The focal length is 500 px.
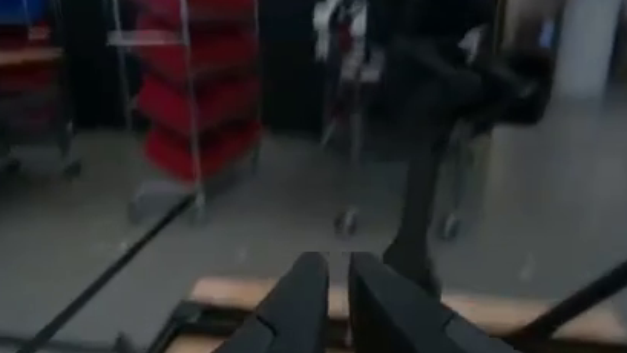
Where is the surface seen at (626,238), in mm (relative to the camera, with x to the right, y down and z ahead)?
(1843, 368, 2966)

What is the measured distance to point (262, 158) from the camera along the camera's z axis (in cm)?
450.4

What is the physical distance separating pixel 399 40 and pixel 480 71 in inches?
2.64

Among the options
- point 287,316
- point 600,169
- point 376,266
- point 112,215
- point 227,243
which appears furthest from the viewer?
point 600,169

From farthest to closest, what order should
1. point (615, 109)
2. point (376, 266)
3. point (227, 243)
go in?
point (615, 109), point (227, 243), point (376, 266)

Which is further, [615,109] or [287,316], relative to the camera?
[615,109]

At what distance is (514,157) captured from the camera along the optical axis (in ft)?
14.70

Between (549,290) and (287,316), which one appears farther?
(549,290)

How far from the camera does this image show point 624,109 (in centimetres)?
551.0

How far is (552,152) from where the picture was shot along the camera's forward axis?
451.9 centimetres

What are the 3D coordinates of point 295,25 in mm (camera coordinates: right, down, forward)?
(-161, -1266, 4197)

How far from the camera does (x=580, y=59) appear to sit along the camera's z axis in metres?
5.14

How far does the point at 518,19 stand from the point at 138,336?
4.68 meters

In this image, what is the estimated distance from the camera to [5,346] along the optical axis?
1.93m

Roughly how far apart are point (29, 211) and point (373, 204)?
2327 millimetres

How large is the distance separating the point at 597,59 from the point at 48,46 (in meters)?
5.32

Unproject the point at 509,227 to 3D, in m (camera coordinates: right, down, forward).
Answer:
(1.214, 0.320, 3.112)

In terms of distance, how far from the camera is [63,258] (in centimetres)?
263.0

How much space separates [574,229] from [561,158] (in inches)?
58.79

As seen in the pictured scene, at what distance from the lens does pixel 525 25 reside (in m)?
5.05

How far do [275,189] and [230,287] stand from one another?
2.80 m

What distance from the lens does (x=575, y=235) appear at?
3013mm

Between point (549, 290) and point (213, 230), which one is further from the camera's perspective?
point (213, 230)
